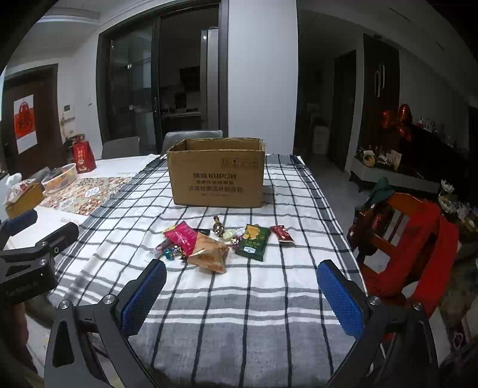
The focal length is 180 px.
Would the NumPy slice img[:, :img.shape[1] // 2] include the red packet at pixel (88,166)?
A. yes B. no
-> A
Consider two statements: the green packet at pixel (253,243) is to the right of the red packet at pixel (88,166), and the green packet at pixel (253,243) is to the left of the red packet at pixel (88,166). Which statement fails, the first claim or the second claim?
A. the second claim B. the first claim
-> A
Does the red packet at pixel (88,166) miss out on being the less distant of it and the green packet at pixel (253,243) from the lens?
A. yes B. no
-> A
If a loop walks image rows from top to bottom, which of the green packet at pixel (253,243) or the red packet at pixel (88,166) does it hit last?
A. the red packet B. the green packet
-> B
